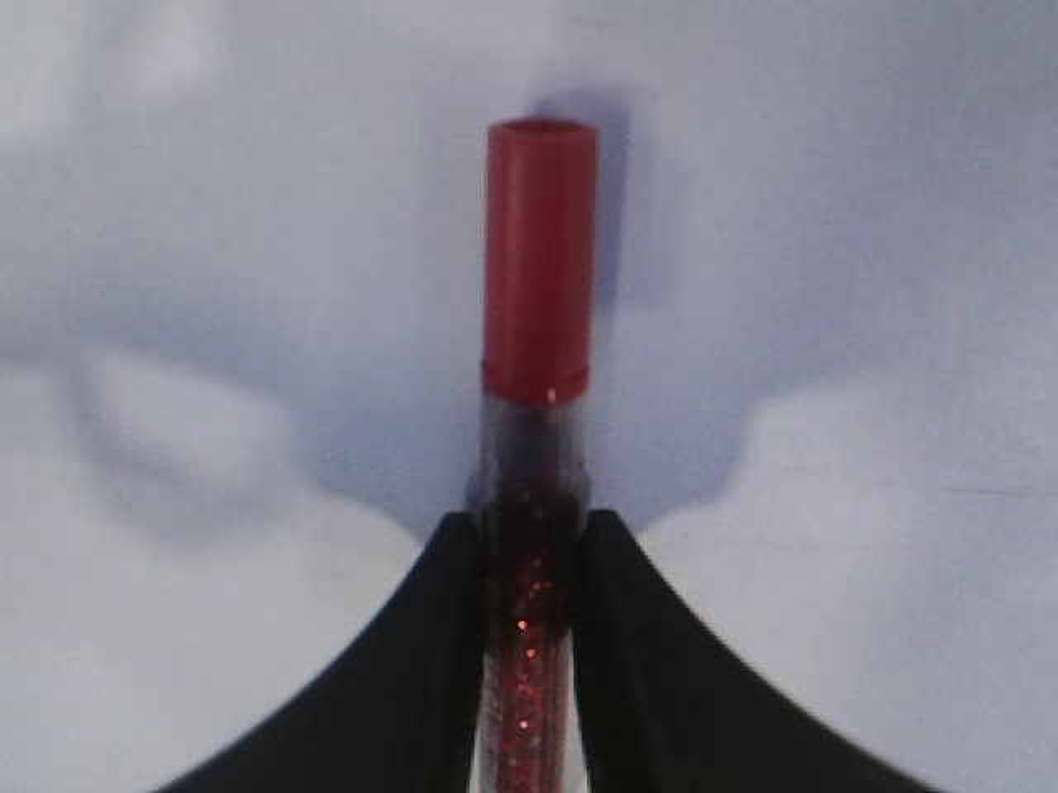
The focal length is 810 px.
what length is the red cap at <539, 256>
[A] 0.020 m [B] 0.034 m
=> [B] 0.034 m
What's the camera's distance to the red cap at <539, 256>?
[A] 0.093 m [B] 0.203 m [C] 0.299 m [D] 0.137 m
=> [A] 0.093 m
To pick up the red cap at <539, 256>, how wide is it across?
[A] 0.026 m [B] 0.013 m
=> [B] 0.013 m
